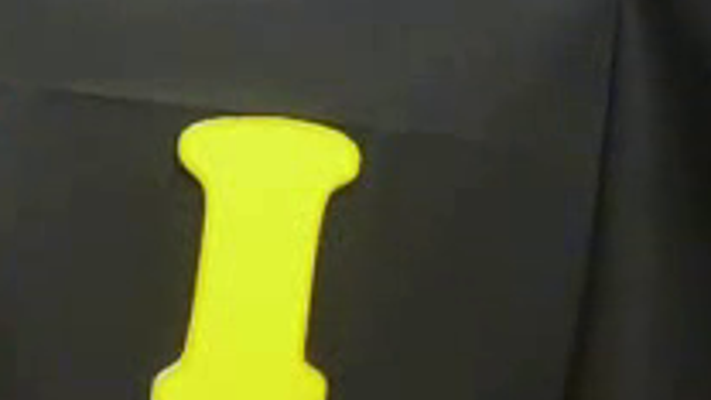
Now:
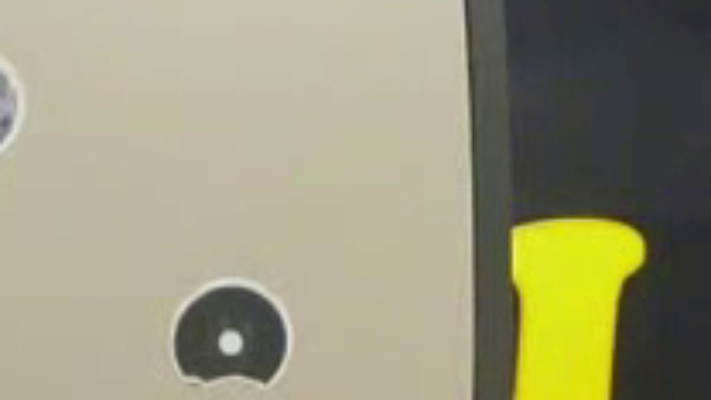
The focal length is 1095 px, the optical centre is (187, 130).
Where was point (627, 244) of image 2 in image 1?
[338, 153]
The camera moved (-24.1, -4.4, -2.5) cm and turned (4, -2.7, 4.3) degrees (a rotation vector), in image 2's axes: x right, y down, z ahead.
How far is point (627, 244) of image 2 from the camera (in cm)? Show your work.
Match in image 1: (338, 153)
Lens distortion: too large to triangulate
Depth by eye ≈ 101.5 cm
